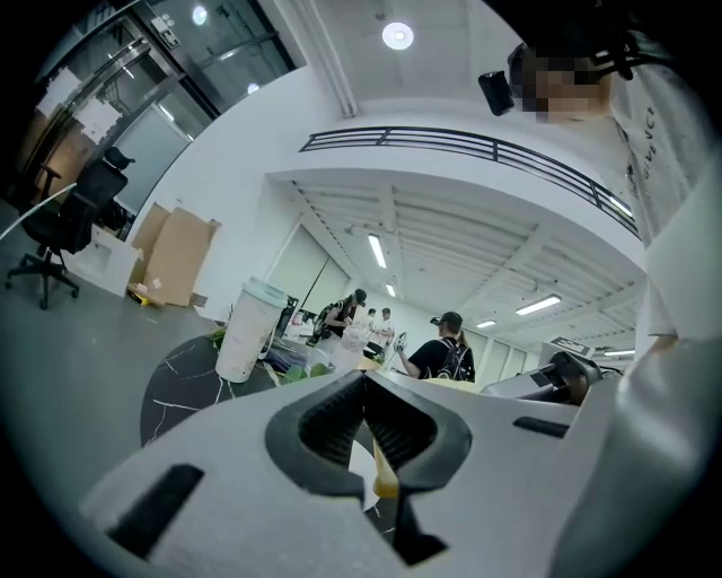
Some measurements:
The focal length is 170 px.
[request] Of the two, the point at [276, 257] and the point at [311, 167], which is closest to the camera?
(1) the point at [311, 167]
(2) the point at [276, 257]
[reply] 1
[request] Quick sanity check: the point at [293, 334] more than 5 m out from the camera?
(1) No
(2) Yes
[reply] 1
[request] What is the distance between the camera and the point at [258, 256]?
(1) 0.74 m
(2) 0.37 m
(3) 1.46 m
(4) 2.88 m
[reply] 4
[request] Which sits in front relative to the camera, the point at [508, 229] or the point at [264, 156]?
(1) the point at [508, 229]
(2) the point at [264, 156]
[reply] 1
[request] From the viewpoint of this shot, is the point at [468, 290] under 2 m away?
(1) Yes
(2) No
[reply] 2
[request] Can you estimate how far the point at [508, 229] is from the point at [468, 290]?
(1) 2.16 m
(2) 3.72 m
[reply] 1
